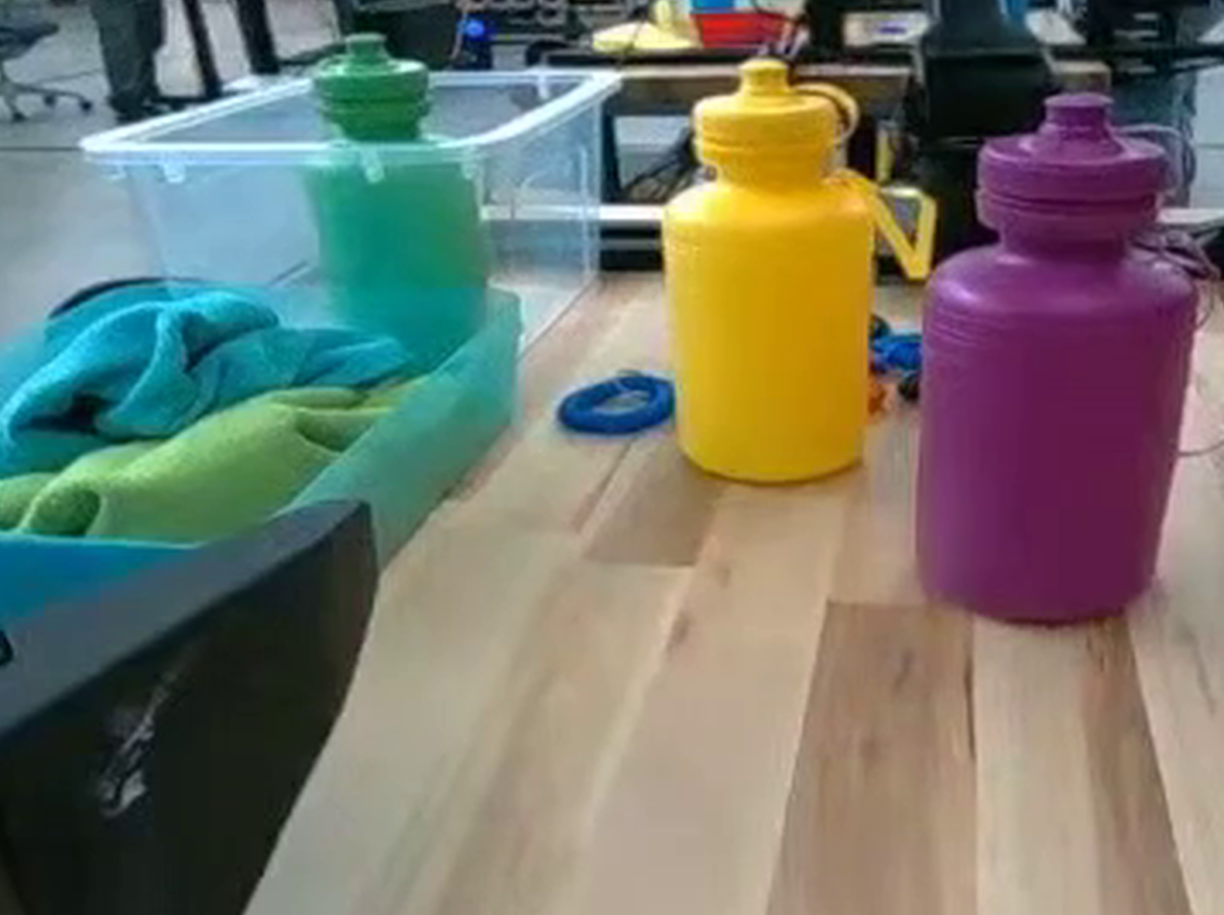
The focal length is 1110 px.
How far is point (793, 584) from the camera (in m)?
0.43
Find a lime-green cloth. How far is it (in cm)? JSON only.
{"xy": [190, 488], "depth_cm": 40.1}
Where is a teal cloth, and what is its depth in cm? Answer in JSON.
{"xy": [166, 354], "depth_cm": 45.0}
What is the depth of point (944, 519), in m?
0.41
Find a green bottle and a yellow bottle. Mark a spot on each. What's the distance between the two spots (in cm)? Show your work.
Green bottle: at (385, 190), depth: about 56.6 cm
Yellow bottle: at (766, 231), depth: about 44.7 cm
Offset across the image: about 19.2 cm
Depth offset = 56.6 - 44.7 = 11.9 cm
Straight-line distance = sqrt(offset across the image^2 + depth offset^2) = sqrt(19.2^2 + 11.9^2) = 22.6 cm
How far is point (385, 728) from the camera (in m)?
0.37
